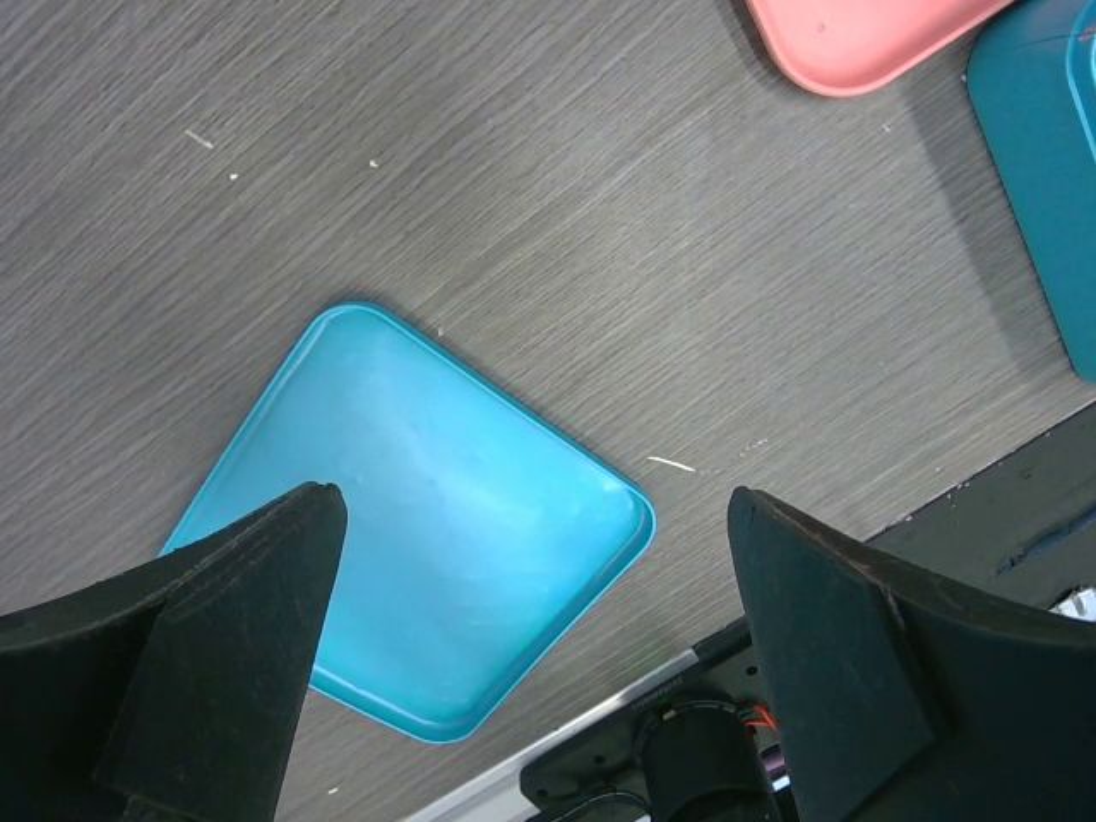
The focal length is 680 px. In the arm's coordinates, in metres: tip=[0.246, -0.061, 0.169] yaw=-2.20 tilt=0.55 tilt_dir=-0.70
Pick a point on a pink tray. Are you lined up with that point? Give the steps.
Pink tray: pixel (839, 47)
Spot straight below the gripper: (523, 341)
Error right in the picture ≈ 0.124 m
Error up in the picture ≈ 0.116 m
Picture right, in the arm's axes = (cos(yaw), sin(yaw)) = (cos(-2.20), sin(-2.20)) = (-0.589, -0.808)
Picture up, in the arm's axes = (-sin(yaw), cos(yaw)) = (0.808, -0.589)
Move = error right · picture right + error up · picture up = 0.124 · (-0.589, -0.808) + 0.116 · (0.808, -0.589) = (0.021, -0.169) m
Goal = tip + move = (0.246, -0.061) + (0.021, -0.169) = (0.267, -0.230) m
Length of the move = √(0.021² + (-0.169)²) = 0.170 m
Lined up (within 0.02 m)? 0.170 ≥ 0.02, so no
